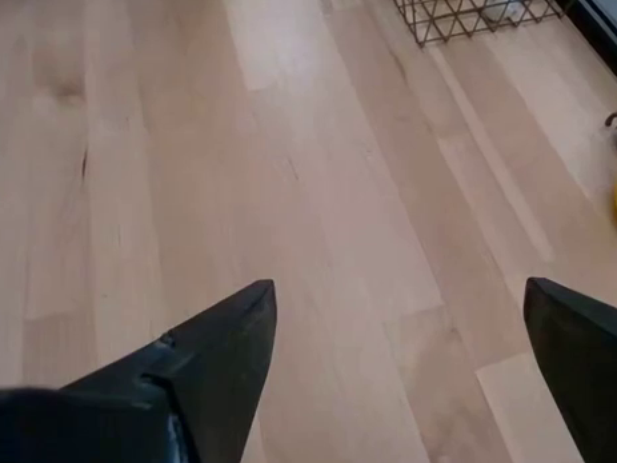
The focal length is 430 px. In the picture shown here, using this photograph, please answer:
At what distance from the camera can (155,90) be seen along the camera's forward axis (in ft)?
1.34

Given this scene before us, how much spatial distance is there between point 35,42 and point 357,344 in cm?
42.8

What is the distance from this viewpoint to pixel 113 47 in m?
0.44

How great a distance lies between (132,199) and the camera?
35.5 cm

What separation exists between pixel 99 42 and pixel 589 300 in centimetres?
48.7

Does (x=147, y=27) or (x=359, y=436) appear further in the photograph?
(x=147, y=27)

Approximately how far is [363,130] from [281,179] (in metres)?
0.08

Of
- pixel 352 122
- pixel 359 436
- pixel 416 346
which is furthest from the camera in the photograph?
pixel 352 122

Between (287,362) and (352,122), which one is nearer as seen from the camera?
(287,362)

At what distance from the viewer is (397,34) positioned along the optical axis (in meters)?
0.42

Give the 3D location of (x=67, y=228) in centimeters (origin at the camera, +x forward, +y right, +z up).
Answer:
(34.8, -18.1, 0.2)

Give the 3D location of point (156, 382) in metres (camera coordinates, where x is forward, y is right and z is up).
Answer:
(0.063, -0.021, -0.021)

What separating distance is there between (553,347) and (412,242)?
9.05 inches

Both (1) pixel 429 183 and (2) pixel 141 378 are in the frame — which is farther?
(1) pixel 429 183

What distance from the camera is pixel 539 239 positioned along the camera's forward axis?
0.31 m

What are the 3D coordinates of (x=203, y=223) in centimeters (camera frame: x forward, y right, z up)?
(33.9, -7.8, 0.6)

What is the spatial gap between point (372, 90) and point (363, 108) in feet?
0.08

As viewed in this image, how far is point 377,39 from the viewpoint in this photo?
416 mm

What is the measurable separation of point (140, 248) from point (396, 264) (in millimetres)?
188

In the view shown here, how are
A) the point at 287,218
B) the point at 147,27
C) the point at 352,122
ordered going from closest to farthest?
the point at 287,218 < the point at 352,122 < the point at 147,27

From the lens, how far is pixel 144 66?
42.4 centimetres

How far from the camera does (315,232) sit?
32.6cm

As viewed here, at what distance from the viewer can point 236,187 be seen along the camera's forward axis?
351 mm
